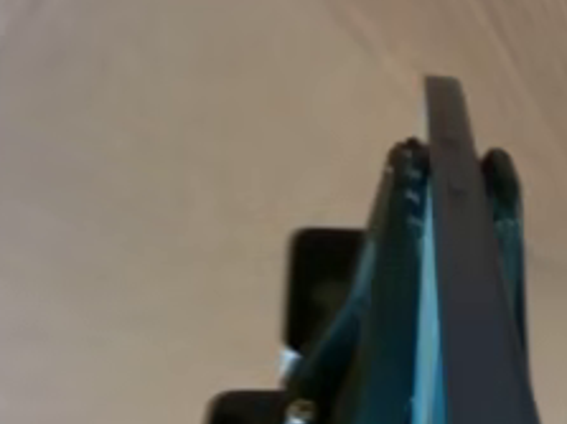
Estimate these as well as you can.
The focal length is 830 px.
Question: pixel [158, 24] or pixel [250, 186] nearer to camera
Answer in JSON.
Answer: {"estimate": "pixel [158, 24]"}

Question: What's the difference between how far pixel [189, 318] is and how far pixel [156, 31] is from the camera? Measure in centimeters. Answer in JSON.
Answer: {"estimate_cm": 13.7}

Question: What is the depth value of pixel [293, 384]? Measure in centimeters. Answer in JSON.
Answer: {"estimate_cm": 17.5}

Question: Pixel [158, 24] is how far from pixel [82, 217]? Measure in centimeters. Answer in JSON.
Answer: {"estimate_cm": 12.6}

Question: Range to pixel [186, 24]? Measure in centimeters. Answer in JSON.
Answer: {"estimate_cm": 53.0}

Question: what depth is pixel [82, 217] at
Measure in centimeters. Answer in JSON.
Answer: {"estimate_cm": 54.3}

